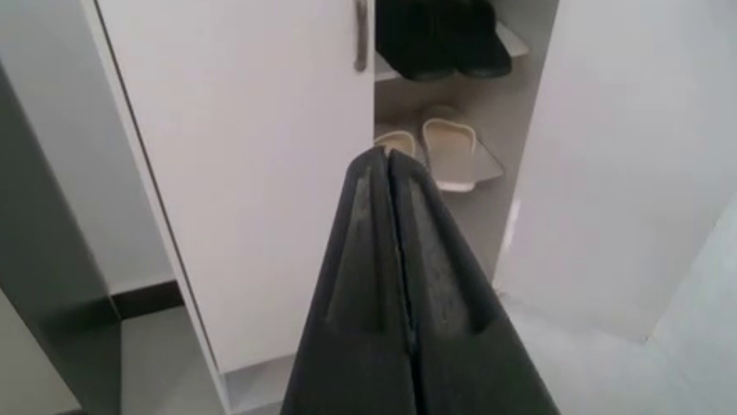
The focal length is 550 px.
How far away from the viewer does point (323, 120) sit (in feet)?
2.140

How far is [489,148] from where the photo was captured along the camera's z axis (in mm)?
958

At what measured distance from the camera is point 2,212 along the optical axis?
70.7 centimetres

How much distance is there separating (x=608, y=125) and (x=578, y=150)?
2.36 inches

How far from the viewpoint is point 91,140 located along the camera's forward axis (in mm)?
914

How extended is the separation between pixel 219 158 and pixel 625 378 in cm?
91.5

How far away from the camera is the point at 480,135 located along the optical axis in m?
0.979

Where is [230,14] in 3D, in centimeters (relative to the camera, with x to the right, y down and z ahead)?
(-13.6, -18.9, 53.2)

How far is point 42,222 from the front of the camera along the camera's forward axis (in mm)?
849

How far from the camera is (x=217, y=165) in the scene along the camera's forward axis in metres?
0.646

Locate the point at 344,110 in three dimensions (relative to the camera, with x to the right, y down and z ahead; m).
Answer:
(-0.030, -0.115, 0.653)

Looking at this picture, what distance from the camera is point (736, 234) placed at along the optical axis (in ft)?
4.478

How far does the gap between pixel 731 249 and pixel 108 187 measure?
1371 millimetres

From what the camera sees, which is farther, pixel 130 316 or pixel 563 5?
pixel 130 316

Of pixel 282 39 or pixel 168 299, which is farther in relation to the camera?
pixel 168 299

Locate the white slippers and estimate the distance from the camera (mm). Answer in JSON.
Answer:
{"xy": [442, 152], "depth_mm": 954}

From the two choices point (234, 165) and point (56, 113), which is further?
point (56, 113)

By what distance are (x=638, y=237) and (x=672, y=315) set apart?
17.77 inches
